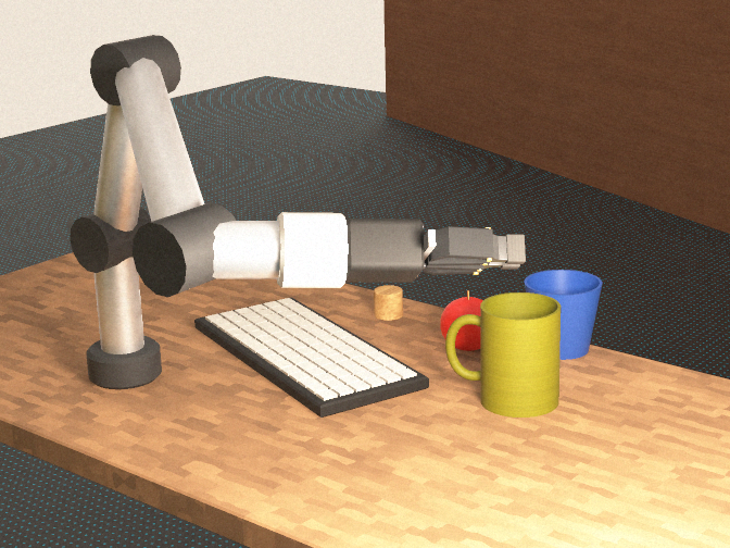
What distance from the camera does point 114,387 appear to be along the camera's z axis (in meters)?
1.46

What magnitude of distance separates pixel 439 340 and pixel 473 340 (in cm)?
6.7

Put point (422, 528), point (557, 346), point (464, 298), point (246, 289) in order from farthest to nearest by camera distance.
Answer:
point (246, 289)
point (464, 298)
point (557, 346)
point (422, 528)

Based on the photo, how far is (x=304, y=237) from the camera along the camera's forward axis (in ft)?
3.51

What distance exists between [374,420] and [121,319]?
29.3 cm

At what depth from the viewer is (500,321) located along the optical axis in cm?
134.2

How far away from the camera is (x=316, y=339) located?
1536 millimetres

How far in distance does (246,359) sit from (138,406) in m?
0.14

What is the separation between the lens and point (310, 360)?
4.865ft

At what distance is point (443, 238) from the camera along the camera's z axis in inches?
42.60

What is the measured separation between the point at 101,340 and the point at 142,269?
16.36 inches

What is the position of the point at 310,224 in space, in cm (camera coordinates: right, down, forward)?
(-4.3, -3.9, 107.6)

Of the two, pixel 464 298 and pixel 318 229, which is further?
pixel 464 298

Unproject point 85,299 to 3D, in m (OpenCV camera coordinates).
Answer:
(-0.350, 0.032, 1.733)

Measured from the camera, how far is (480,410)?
4.549ft

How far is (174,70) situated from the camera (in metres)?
1.35

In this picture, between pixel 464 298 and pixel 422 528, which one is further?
pixel 464 298

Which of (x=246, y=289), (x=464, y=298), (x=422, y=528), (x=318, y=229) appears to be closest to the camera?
(x=318, y=229)

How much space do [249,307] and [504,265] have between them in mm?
578

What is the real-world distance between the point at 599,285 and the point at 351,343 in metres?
0.28

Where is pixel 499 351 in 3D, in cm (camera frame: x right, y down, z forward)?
(13.2, 7.6, 135.3)

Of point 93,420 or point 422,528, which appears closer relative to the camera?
point 422,528

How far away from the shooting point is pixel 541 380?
135.8cm
